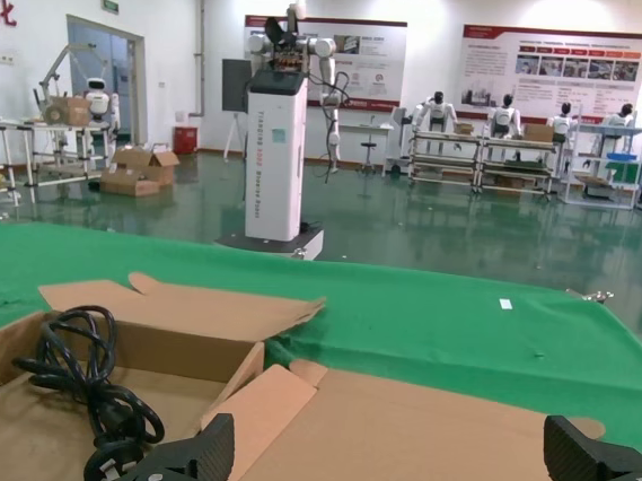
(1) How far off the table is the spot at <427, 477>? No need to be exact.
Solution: 2 cm
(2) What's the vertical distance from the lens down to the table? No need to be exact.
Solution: 28 cm
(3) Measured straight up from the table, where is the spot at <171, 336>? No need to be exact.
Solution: 4 cm
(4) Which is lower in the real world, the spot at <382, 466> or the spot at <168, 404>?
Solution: the spot at <168, 404>
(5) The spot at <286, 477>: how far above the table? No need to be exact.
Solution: 3 cm
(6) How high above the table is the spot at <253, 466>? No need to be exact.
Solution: 3 cm
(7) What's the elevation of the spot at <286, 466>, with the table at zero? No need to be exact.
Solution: 3 cm
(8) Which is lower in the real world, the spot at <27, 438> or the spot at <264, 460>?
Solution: the spot at <27, 438>
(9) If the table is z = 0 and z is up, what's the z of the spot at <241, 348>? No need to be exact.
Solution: 4 cm
